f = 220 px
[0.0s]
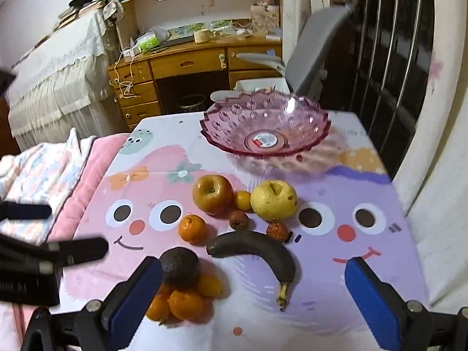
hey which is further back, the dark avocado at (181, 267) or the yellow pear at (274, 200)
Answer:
yellow pear
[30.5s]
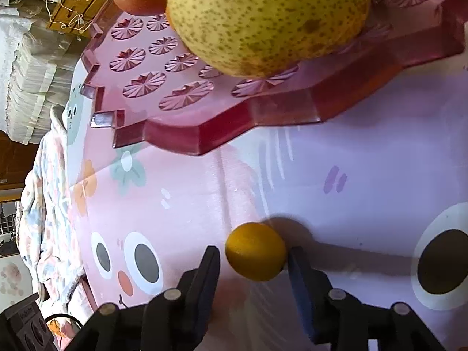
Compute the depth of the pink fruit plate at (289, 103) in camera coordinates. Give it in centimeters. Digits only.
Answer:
5.2
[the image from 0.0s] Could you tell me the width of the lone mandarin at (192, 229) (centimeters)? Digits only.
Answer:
4.8
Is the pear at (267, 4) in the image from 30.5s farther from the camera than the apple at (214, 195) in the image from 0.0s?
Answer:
Nope
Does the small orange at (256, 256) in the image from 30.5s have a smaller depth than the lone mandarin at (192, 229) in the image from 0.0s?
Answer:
Yep
